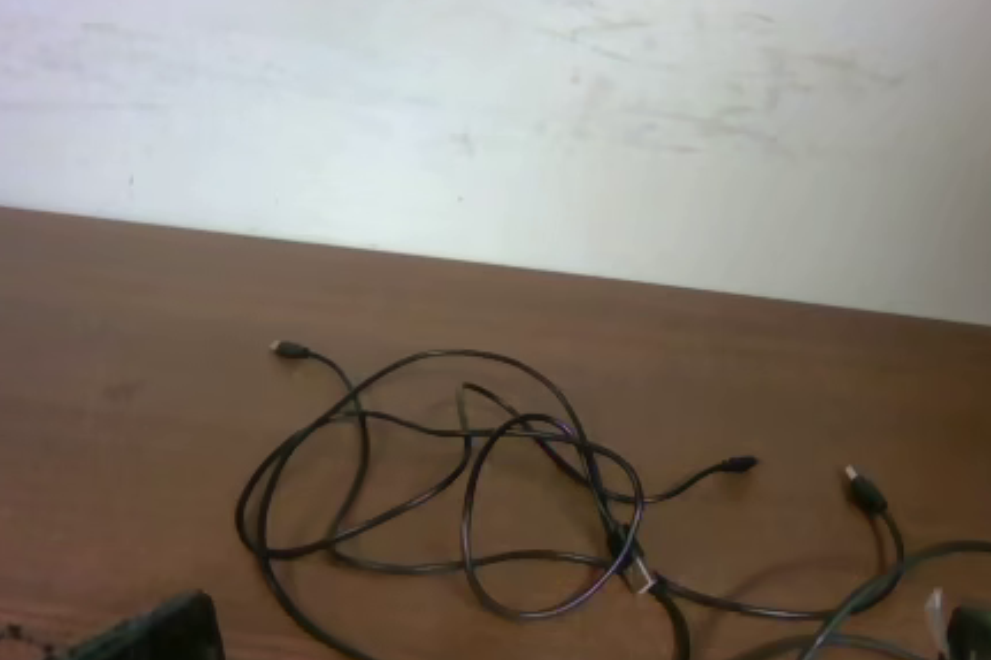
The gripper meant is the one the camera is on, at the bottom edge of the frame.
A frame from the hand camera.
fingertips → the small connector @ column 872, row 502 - 343 mm
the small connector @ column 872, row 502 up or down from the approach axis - down
